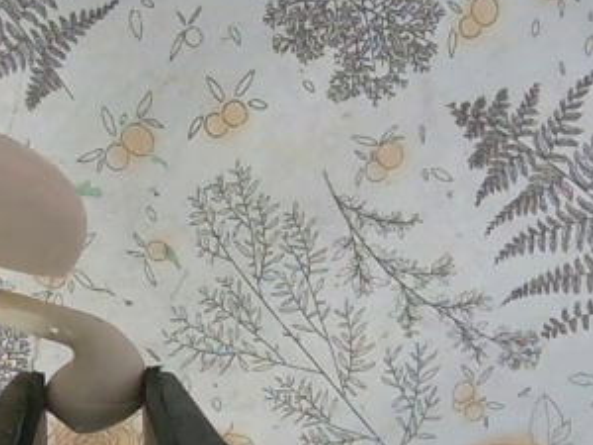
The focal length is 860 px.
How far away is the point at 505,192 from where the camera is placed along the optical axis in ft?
1.158

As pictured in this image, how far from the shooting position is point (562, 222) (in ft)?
1.186

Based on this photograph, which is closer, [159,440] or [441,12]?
[159,440]

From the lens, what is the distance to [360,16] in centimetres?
32.4

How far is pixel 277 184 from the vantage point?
0.331m

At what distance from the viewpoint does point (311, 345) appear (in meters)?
0.349

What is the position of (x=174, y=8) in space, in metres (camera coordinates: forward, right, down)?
(0.307, -0.044, -0.076)

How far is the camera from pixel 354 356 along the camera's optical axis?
13.98 inches

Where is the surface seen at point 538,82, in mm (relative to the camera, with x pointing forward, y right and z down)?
(346, 85, -51)

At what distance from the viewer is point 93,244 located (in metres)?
0.319

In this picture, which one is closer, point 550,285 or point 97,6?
point 97,6

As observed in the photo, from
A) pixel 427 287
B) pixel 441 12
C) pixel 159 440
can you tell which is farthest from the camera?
pixel 427 287

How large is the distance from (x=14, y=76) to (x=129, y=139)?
0.048 m

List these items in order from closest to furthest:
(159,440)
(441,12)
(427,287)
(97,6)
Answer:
1. (159,440)
2. (97,6)
3. (441,12)
4. (427,287)

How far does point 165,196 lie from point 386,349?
110 mm

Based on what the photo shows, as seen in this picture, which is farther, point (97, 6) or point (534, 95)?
point (534, 95)

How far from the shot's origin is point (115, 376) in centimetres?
13.6

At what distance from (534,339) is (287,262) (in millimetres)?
108

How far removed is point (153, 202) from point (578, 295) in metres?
0.174

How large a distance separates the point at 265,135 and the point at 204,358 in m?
0.091

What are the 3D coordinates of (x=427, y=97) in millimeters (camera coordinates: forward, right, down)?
(337, 45, -45)

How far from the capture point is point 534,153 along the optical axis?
1.155 feet

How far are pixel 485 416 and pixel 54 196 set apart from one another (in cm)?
27.9
